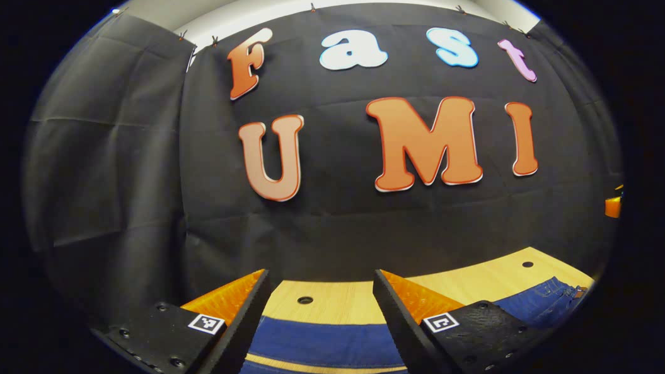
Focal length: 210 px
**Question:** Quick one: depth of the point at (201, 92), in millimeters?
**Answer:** Maybe 663 millimeters.

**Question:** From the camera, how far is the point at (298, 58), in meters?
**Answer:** 0.594 meters.

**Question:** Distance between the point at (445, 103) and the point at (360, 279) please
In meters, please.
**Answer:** They're about 0.782 meters apart.

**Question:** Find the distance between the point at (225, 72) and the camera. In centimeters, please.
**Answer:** Its depth is about 67.1 centimeters.

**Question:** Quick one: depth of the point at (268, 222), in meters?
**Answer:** The depth is 0.756 meters.

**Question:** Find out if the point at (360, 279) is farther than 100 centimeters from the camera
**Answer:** No

